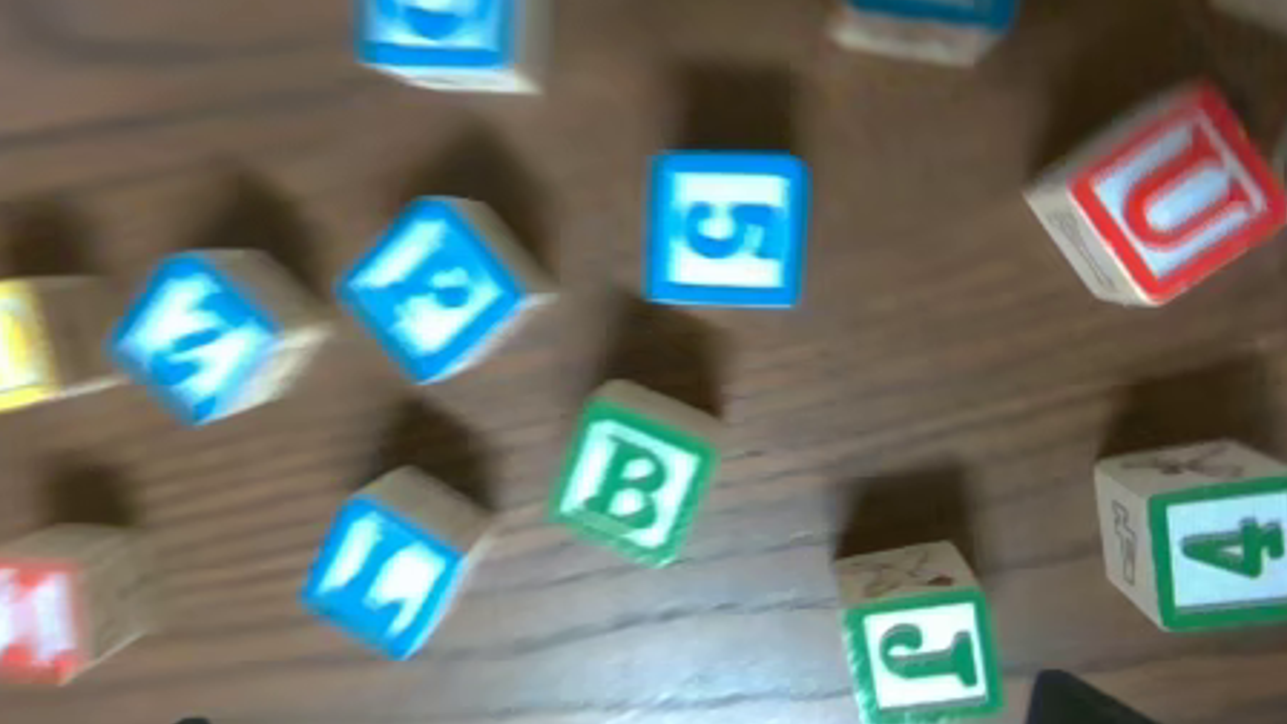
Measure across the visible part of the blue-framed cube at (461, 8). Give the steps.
True size ≈ 4.1 cm
Opposite edges: (357, 8), (547, 8)
Apparent size = 547 - 357 = 190 px
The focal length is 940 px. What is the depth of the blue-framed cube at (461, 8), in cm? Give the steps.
Depth = focal length * true size / apparent size = 940 * 4.1 / 190 = 20.3 cm
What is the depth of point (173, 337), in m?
0.214
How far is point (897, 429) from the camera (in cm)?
22.1
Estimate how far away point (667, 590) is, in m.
0.238
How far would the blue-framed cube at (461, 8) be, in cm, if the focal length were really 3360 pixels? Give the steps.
Depth = focal length * true size / apparent size = 3360 * 4.1 / 190 = 72.5 cm
